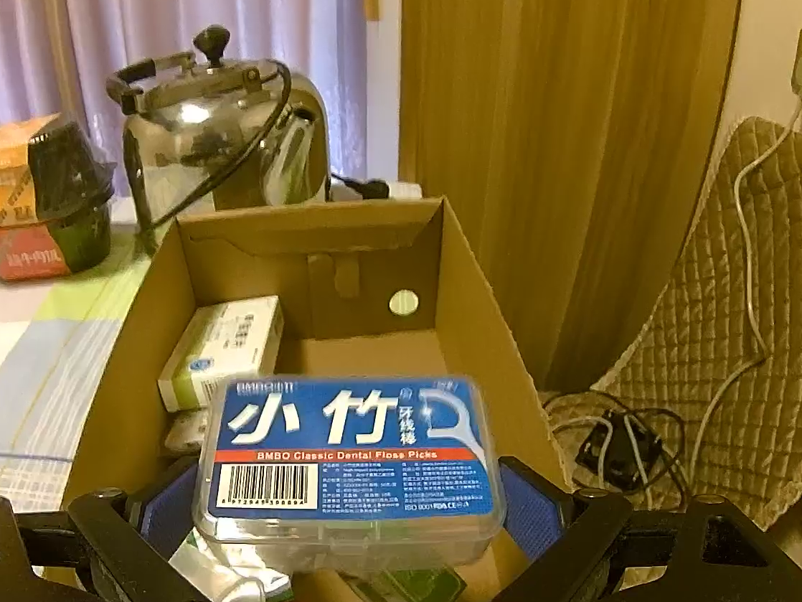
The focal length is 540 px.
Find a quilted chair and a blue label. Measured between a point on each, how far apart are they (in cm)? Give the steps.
Quilted chair: at (781, 307), depth ≈ 47.8 cm
Blue label: at (351, 456), depth ≈ 12.1 cm
Difference across the image ≈ 50.8 cm
Depth difference = 47.8 − 12.1 = 35.7 cm
Total distance = √(difference across the image² + depth difference²) = √(50.8² + 35.7²) = 62.1 cm
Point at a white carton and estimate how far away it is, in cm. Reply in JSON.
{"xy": [222, 349], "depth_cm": 36.3}
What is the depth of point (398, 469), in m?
0.119
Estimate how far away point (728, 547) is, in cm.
6.9
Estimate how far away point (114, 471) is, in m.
0.254
